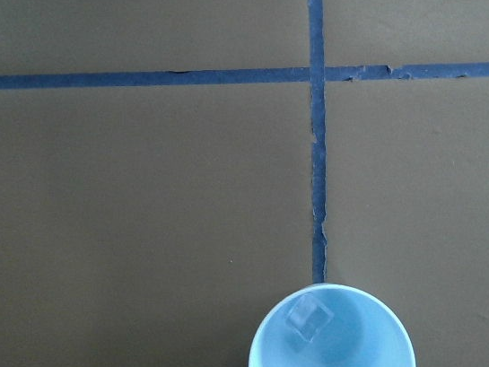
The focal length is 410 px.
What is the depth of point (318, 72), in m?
0.283
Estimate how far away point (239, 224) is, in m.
0.280
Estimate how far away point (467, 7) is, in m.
0.281
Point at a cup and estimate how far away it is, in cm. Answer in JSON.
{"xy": [331, 357], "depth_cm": 26.7}
